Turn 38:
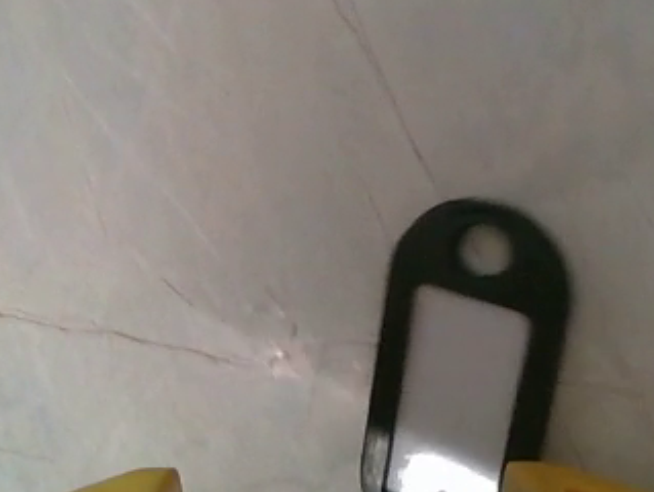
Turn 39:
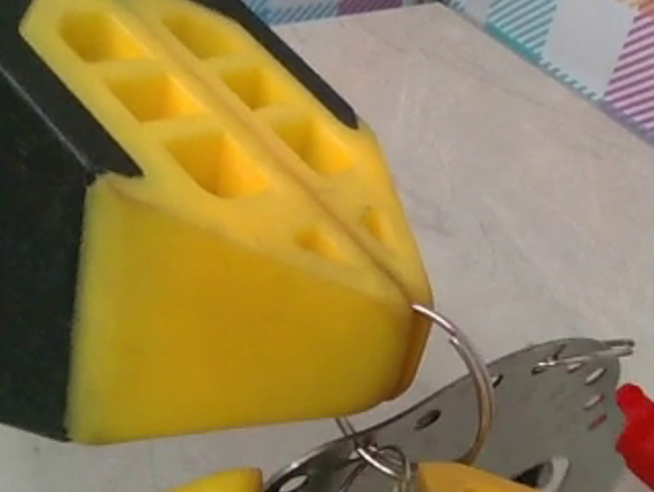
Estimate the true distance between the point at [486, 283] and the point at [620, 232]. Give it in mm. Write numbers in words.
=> One hundred twenty-six millimetres.
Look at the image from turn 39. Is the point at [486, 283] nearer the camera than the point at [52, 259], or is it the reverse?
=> The point at [52, 259].
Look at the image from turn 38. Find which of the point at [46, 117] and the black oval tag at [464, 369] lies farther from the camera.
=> The point at [46, 117].
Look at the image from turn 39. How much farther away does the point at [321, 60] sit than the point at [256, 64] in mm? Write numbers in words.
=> Six hundred seven millimetres.
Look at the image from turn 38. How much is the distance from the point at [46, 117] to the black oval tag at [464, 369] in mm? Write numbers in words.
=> Seventy-six millimetres.
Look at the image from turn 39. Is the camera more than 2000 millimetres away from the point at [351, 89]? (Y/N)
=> N.
